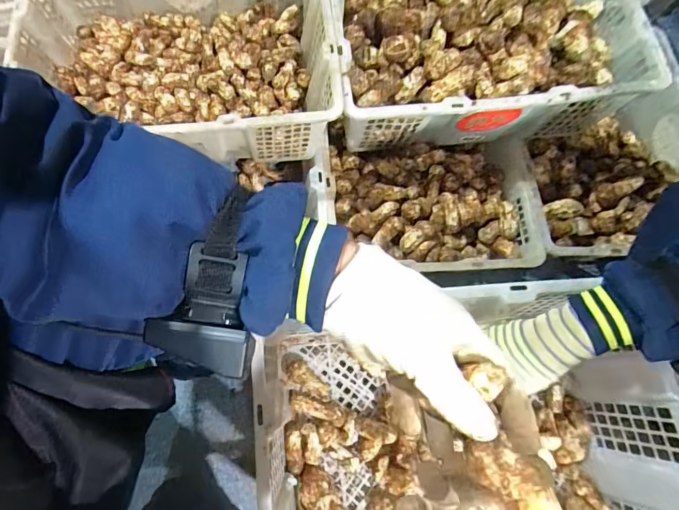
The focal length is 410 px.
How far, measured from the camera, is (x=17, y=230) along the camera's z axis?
0.217m

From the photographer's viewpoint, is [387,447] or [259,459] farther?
[387,447]

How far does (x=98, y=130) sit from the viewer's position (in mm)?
230

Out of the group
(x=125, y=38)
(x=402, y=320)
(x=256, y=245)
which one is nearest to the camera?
(x=256, y=245)

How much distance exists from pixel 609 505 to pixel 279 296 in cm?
59.8

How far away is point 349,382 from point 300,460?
0.402ft

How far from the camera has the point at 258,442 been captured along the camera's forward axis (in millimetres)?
445

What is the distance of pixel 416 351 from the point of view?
269mm

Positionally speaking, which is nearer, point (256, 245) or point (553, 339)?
point (256, 245)

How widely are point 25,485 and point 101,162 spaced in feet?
0.856

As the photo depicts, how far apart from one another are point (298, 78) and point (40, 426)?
1.905 feet

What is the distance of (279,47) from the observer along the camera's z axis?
0.705m

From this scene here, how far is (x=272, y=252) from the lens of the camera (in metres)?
0.245

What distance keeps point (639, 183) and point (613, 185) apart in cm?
4.7

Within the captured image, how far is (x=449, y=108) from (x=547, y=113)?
0.616ft

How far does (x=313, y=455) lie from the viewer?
1.898 ft

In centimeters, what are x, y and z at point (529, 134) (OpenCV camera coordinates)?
(31.8, -20.7, 73.9)

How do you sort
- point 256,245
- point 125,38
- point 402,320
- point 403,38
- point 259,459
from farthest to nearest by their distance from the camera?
point 125,38
point 403,38
point 259,459
point 402,320
point 256,245

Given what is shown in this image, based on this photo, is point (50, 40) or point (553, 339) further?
point (50, 40)

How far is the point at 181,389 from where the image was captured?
72.4 cm

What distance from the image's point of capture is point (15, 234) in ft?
0.714

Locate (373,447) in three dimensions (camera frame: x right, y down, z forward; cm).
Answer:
(4.1, 25.3, 58.2)

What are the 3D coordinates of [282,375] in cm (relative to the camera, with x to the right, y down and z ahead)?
(-8.7, 17.4, 61.5)
